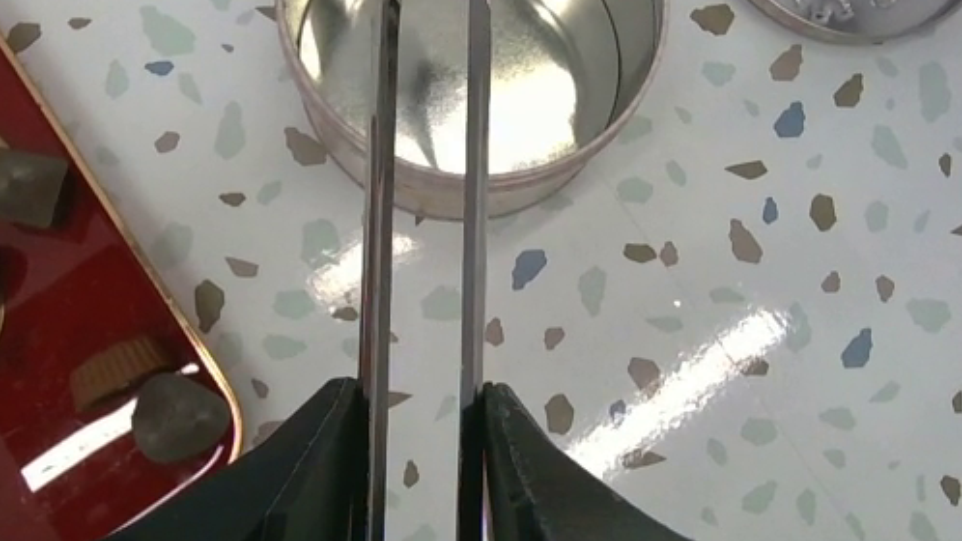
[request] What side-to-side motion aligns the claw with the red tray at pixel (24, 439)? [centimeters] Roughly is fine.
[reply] left by 16 centimeters
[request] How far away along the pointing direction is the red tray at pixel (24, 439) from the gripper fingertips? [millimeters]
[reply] 61 millimeters
